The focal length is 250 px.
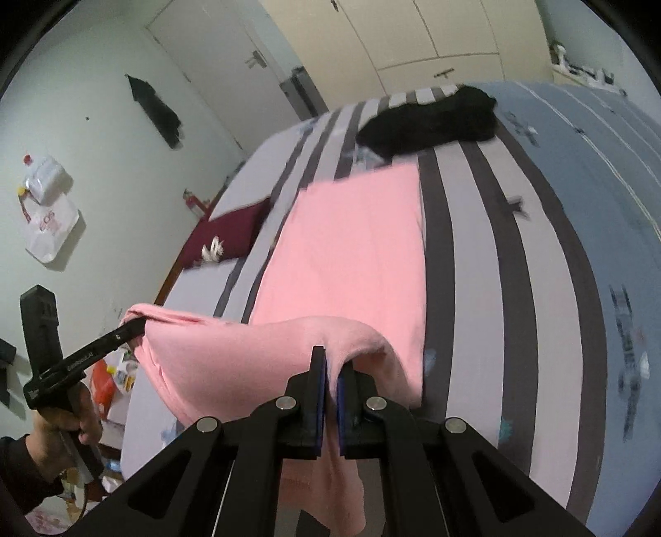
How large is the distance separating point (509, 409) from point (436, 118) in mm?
555

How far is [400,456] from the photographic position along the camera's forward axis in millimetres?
55

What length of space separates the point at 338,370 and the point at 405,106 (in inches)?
25.92

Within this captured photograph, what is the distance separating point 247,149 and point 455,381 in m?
2.717

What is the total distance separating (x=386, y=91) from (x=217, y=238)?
1.353m

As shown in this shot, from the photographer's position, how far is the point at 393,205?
1.338 feet

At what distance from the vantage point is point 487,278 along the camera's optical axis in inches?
10.78

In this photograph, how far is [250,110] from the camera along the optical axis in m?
1.864

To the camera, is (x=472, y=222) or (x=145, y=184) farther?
(x=145, y=184)

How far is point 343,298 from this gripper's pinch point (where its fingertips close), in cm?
22.3

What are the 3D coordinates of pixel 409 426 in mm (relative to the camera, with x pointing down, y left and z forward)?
(42, -23, 66)

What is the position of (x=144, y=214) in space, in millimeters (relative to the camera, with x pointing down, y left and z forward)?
(-550, 1412, 1498)

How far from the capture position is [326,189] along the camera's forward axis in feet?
1.699

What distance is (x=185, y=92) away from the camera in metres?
1.590

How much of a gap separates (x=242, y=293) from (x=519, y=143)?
658mm

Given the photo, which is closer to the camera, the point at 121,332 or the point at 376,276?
the point at 121,332

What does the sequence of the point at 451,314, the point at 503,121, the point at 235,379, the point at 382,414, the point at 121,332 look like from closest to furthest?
the point at 382,414 < the point at 235,379 < the point at 121,332 < the point at 451,314 < the point at 503,121

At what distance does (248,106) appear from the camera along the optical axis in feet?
5.999

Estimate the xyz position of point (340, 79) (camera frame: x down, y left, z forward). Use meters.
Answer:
(-1.247, -0.056, 1.161)

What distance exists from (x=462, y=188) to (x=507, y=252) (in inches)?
6.06

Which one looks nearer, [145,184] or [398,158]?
[398,158]

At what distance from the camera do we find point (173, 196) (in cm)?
171.5

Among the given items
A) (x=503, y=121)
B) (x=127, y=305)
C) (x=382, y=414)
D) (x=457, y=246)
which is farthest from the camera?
(x=127, y=305)

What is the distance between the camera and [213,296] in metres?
0.513

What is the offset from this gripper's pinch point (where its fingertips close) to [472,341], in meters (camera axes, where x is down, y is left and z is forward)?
(0.024, -0.153, 0.116)

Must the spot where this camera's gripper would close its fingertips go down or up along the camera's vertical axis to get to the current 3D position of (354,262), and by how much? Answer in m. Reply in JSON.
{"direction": "up", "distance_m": 0.073}

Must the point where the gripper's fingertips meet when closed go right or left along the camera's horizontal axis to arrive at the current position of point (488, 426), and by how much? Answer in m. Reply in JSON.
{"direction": "right", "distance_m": 0.153}
